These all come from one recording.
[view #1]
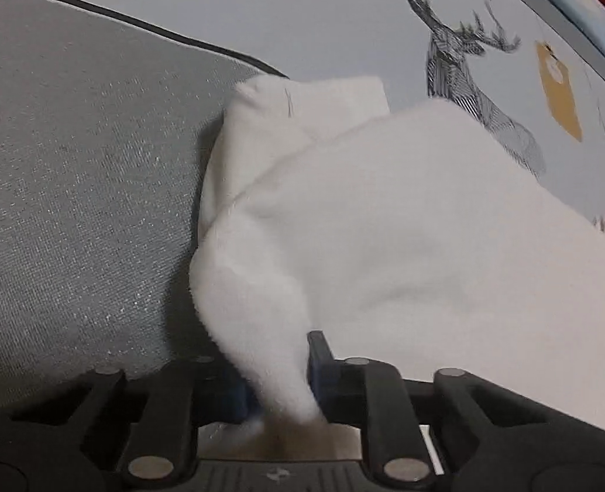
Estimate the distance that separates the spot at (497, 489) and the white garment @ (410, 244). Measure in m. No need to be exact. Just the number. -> 0.13
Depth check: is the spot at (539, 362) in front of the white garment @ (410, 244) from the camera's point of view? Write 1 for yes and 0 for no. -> 0
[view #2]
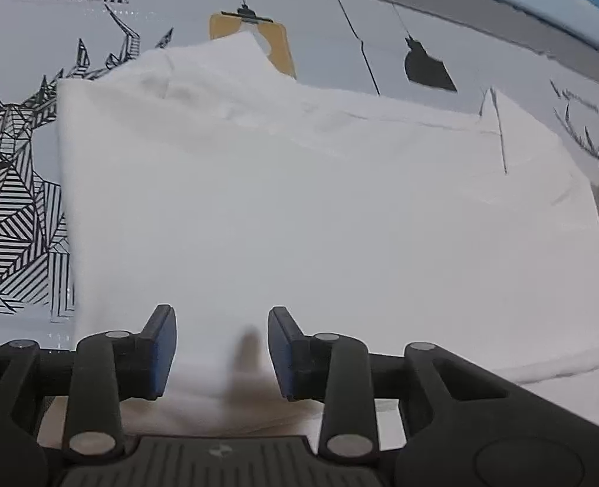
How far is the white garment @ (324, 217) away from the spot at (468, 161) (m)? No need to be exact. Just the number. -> 0.15
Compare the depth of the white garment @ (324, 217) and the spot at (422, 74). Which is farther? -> spot at (422, 74)
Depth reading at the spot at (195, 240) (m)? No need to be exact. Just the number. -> 0.22
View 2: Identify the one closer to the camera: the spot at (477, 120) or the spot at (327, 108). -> spot at (327, 108)
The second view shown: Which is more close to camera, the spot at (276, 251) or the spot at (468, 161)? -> spot at (276, 251)
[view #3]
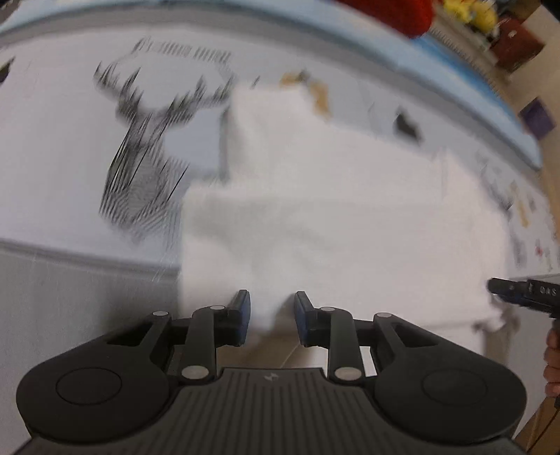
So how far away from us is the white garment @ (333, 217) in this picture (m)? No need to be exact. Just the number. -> 0.22
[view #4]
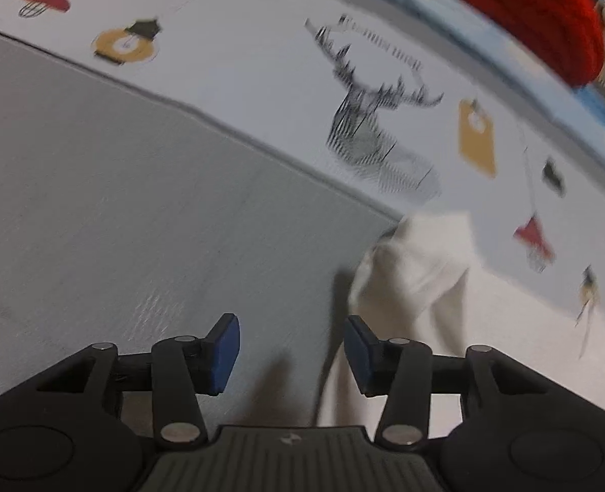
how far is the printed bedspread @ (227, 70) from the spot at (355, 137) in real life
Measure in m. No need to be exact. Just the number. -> 0.13
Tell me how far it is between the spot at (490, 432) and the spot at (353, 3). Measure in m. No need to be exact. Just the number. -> 0.55
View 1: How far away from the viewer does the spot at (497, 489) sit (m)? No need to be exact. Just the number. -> 0.05
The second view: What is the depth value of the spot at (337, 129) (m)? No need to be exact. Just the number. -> 0.29
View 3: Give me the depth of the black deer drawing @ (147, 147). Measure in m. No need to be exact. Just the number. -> 0.19
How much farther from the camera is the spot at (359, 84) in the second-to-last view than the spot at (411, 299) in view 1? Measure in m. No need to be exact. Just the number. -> 0.15
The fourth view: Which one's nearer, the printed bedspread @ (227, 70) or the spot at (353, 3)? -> printed bedspread @ (227, 70)
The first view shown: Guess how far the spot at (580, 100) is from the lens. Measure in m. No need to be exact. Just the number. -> 0.39
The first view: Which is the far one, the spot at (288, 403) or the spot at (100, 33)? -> spot at (100, 33)
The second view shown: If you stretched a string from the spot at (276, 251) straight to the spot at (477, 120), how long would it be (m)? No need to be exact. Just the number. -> 0.24
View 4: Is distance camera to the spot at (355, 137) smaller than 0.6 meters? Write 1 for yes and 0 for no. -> 1
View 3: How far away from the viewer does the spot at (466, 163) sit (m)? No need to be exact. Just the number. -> 0.36
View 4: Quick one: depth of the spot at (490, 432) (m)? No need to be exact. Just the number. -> 0.06
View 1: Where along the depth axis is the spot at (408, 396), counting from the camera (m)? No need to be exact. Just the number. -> 0.09
